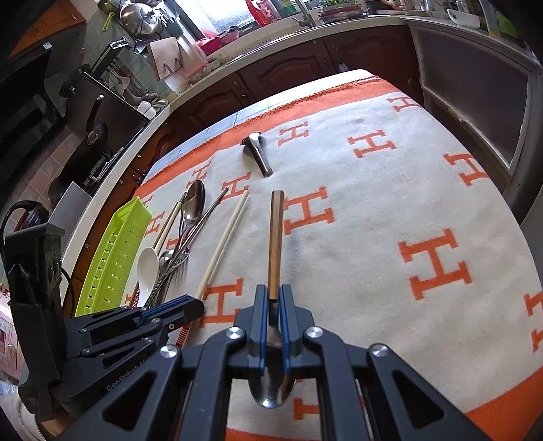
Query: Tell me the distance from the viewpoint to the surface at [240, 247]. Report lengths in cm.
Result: 20.2 cm or so.
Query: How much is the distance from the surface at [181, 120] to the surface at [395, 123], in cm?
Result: I'd say 94.9 cm.
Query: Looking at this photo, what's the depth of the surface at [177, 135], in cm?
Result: Depth: 84.5 cm.
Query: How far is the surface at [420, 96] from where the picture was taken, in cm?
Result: Maybe 65.8 cm.
